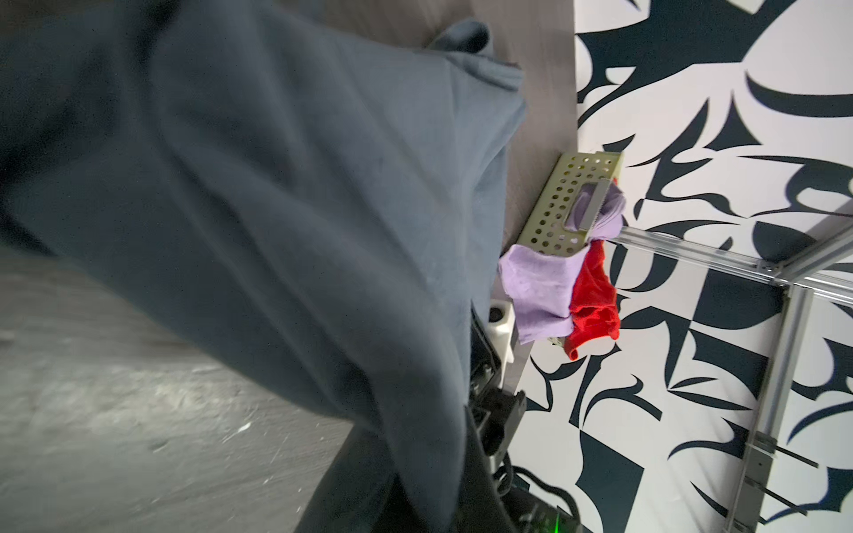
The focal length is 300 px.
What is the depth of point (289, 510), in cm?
19.9
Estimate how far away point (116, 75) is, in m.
0.078
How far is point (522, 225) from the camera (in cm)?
42.4
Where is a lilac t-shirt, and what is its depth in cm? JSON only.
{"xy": [540, 296], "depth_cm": 42.3}
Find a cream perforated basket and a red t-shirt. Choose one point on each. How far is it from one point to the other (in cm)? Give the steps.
Cream perforated basket: at (553, 208), depth ≈ 42.4 cm
Red t-shirt: at (595, 300), depth ≈ 39.5 cm
Difference across the image ≈ 12.7 cm
Depth difference = 42.4 − 39.5 = 2.9 cm
Straight-line distance = √(difference across the image² + depth difference²) = √(12.7² + 2.9²) = 13.0 cm
